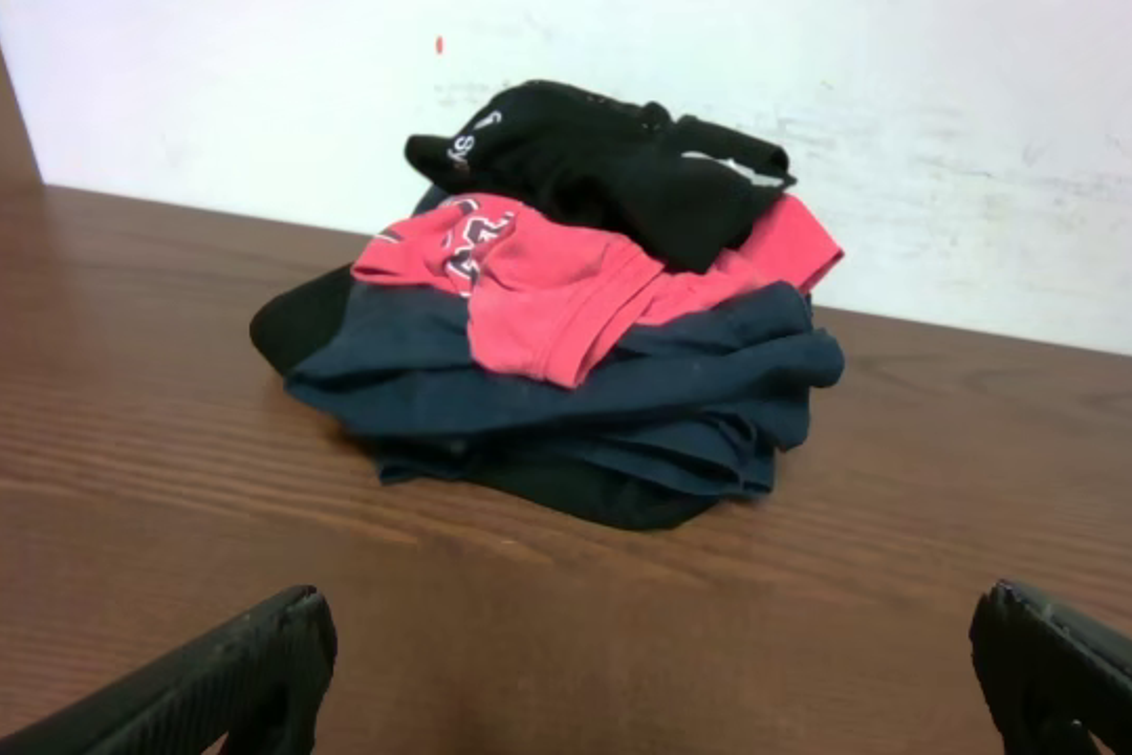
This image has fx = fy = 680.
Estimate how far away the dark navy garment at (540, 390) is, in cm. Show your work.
True span: about 24.7 cm
Opposite edges: (290, 390), (808, 390)
Apparent span = 808 - 290 = 518 px
Depth = focal length * true span / apparent span = 680 * 24.7 / 518 = 32.4 cm
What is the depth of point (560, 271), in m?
0.329
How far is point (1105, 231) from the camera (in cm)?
58.6
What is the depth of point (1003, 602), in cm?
8.9
